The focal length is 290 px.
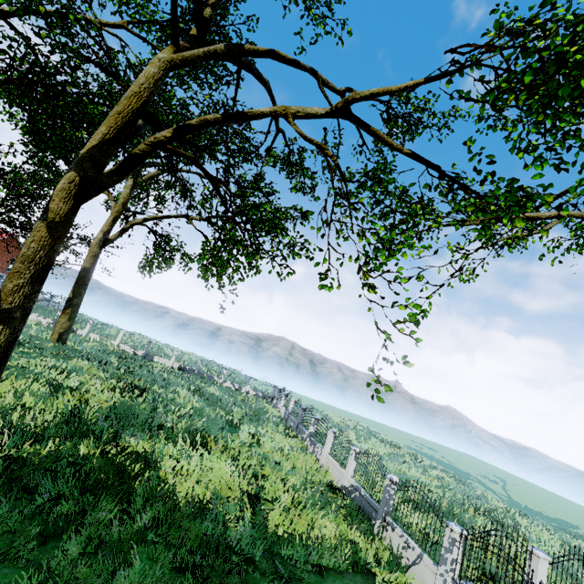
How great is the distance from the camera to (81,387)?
14922mm

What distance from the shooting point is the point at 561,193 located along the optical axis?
69.4 feet

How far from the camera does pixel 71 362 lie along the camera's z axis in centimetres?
1877

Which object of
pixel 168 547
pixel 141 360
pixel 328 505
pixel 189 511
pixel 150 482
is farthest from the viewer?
pixel 141 360

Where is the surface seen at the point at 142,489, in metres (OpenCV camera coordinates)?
(-4.35, 5.77, 8.52)

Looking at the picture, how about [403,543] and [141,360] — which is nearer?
[403,543]

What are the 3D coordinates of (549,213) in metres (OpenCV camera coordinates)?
(12.10, -3.71, 13.71)

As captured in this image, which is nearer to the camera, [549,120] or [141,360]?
[549,120]

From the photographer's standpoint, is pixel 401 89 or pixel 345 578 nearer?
pixel 401 89

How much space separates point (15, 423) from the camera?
29.9 feet

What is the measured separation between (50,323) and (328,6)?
3662 cm

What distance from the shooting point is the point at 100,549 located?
6.20 meters

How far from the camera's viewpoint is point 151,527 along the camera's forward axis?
732 cm

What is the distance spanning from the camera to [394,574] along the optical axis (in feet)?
28.9

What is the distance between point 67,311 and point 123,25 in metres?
20.5

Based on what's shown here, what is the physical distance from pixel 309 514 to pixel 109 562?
673 centimetres

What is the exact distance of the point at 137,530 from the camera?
7121mm

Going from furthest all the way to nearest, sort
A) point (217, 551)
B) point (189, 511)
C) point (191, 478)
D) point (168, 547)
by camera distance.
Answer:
point (191, 478)
point (189, 511)
point (217, 551)
point (168, 547)

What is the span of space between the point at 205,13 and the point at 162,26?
18.9ft

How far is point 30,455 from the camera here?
8.15m

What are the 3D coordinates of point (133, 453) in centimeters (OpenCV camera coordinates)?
(-590, 601, 1089)

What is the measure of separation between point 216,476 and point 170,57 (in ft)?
48.9

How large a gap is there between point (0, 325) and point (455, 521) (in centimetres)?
2101
